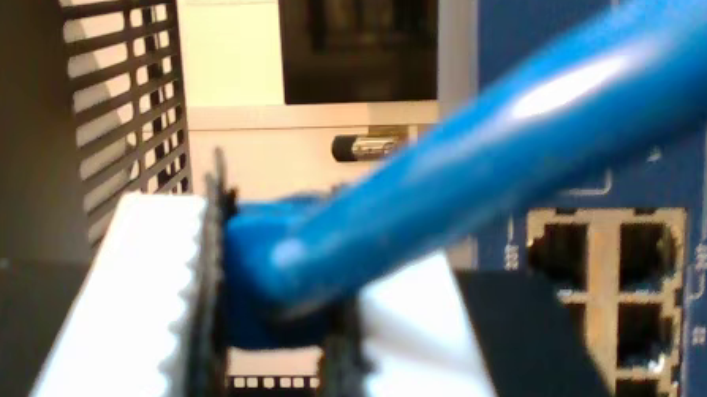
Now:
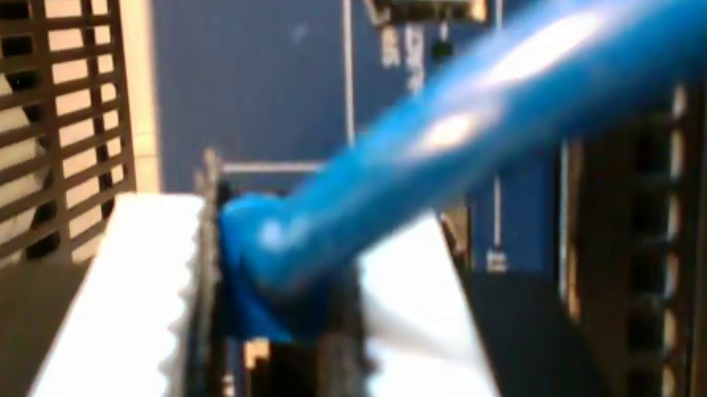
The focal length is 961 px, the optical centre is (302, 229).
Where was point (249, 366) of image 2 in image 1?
hidden
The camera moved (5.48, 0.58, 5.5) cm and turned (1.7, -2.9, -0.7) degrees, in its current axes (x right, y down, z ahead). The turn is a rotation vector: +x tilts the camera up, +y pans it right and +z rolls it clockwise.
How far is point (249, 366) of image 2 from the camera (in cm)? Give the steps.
In image 1: hidden, so can't triangulate
Depth by eye ~ 11.7 cm
